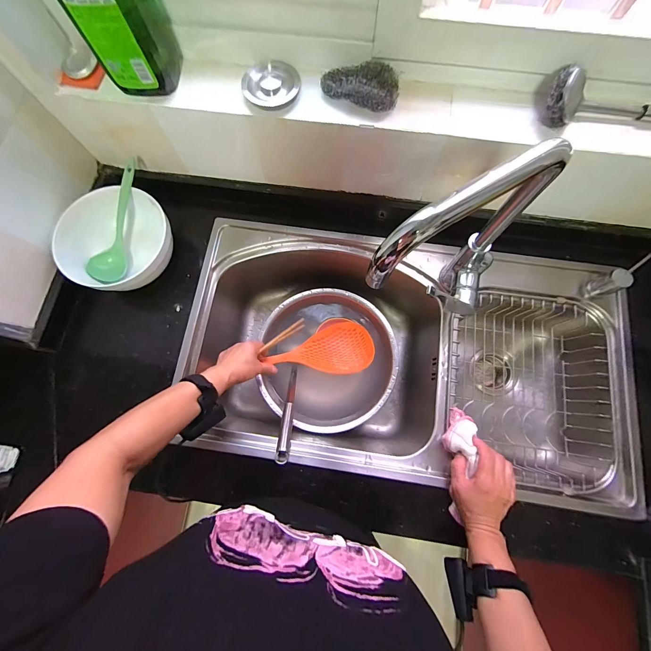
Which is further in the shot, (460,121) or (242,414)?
(242,414)

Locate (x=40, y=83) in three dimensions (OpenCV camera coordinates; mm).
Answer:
(-420, -356, 452)

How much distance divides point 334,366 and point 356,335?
99mm

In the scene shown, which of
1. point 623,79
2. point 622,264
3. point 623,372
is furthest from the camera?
point 622,264

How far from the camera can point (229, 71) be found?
0.492 meters

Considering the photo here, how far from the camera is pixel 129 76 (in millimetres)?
430

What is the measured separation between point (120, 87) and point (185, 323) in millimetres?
376

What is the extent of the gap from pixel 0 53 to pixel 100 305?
39.3 centimetres

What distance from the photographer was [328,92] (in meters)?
0.442

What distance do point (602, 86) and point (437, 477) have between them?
2.052 feet

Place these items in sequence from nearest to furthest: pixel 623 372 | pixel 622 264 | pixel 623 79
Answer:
pixel 623 79 < pixel 623 372 < pixel 622 264

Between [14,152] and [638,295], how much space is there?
117.3cm

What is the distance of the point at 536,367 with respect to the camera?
66.7 cm

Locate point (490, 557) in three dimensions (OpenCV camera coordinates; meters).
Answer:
(0.226, 0.318, 0.421)

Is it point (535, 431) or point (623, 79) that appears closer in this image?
point (623, 79)

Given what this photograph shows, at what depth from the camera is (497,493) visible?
45.8cm

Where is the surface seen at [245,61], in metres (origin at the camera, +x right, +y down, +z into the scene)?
(-0.125, -0.413, 0.479)

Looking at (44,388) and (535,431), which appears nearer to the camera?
(44,388)

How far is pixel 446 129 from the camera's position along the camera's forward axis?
0.441 meters

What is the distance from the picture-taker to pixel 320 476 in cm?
52.1

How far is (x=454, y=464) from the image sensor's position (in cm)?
50.0

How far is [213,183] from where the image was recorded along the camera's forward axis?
617 millimetres

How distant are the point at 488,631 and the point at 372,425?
0.391 meters
